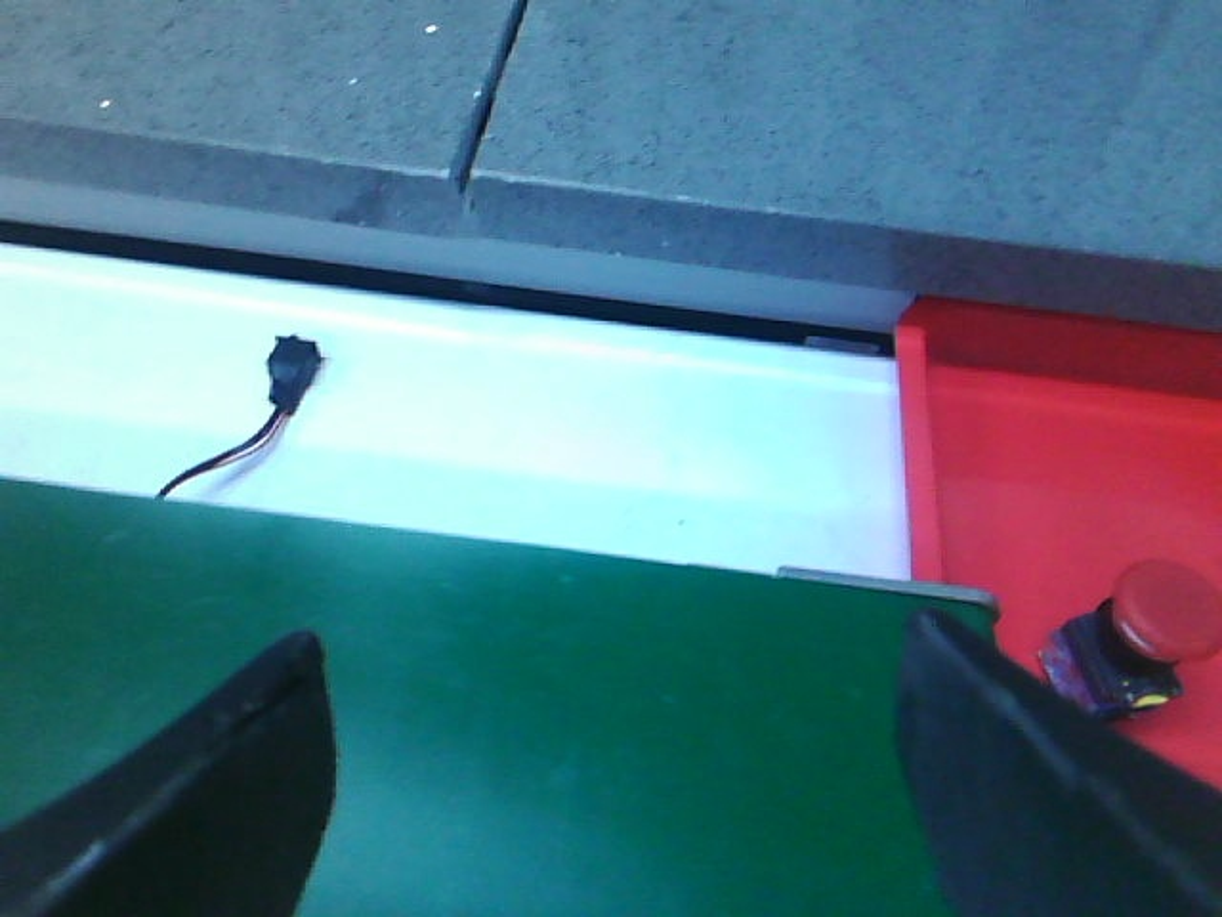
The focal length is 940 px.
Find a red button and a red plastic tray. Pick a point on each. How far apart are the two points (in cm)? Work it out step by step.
Red button: pixel (1165, 606), depth ≈ 32.6 cm
Red plastic tray: pixel (1062, 434), depth ≈ 46.2 cm
Difference in the image plane ≈ 6.7 cm
Depth difference = 46.2 - 32.6 = 13.6 cm
Straight-line distance = √(difference in the image plane² + depth difference²) = √(6.7² + 13.6²) = 15.2 cm
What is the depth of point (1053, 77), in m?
0.481
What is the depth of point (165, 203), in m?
0.480
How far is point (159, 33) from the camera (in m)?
0.472
